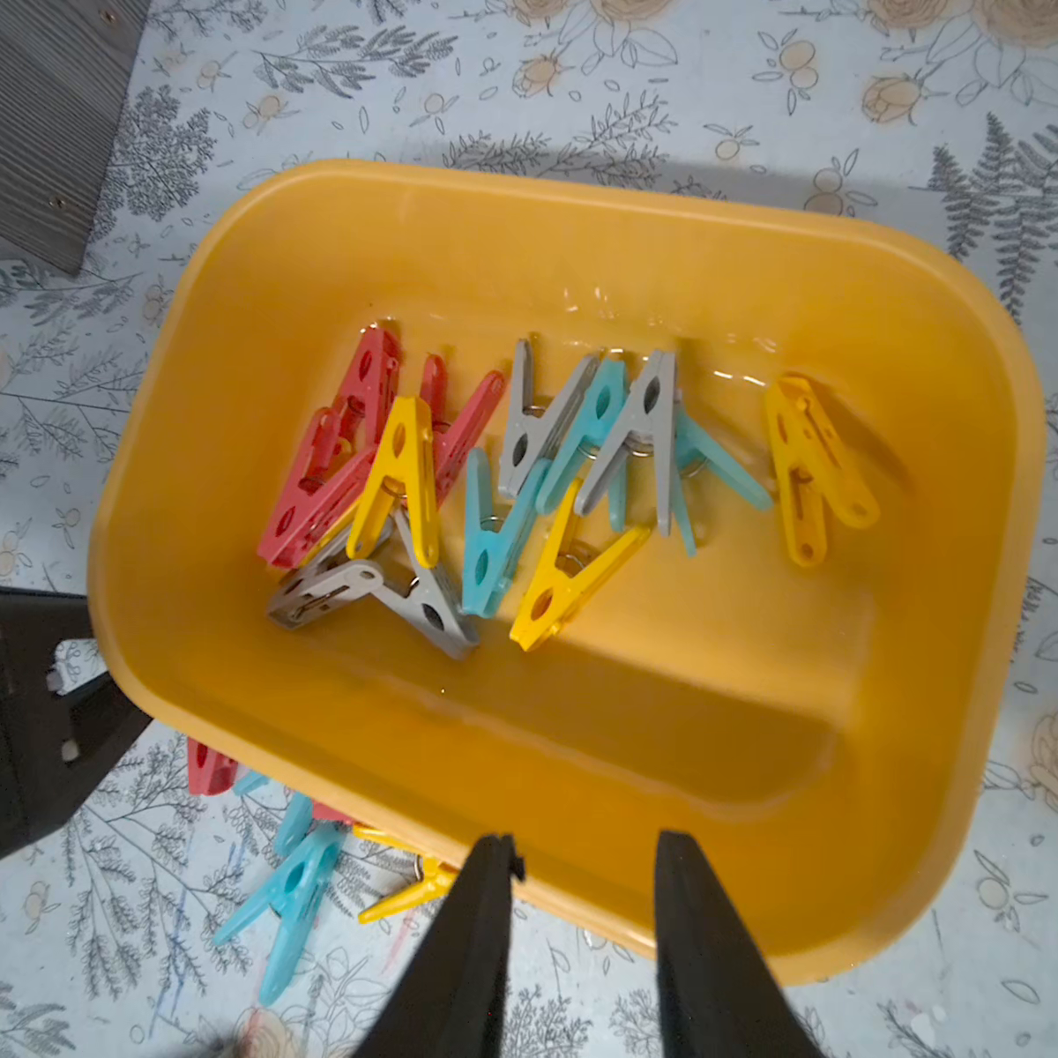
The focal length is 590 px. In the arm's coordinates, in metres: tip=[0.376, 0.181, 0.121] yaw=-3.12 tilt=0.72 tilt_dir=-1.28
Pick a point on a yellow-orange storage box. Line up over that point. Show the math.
Yellow-orange storage box: pixel (659, 733)
Going straight down, the gripper lands at: (656, 773)
Error right in the image ≈ 0.001 m
Error up in the image ≈ 0.012 m
Image right, in the arm's axes = (cos(yaw), sin(yaw)) = (cos(-3.12), sin(-3.12)) = (-1.000, -0.022)
Image up, in the arm's axes = (-sin(yaw), cos(yaw)) = (0.022, -1.000)
Move = error right · image right + error up · image up = 0.001 · (-1.000, -0.022) + 0.012 · (0.022, -1.000) = (-0.001, -0.012) m
Target = tip + move = (0.376, 0.181) + (-0.001, -0.012) = (0.375, 0.169) m
Distance to move = √((-0.001)² + (-0.012)²) = 0.012 m
Already lined up (within 0.02 m)? 0.012 < 0.02, so yes
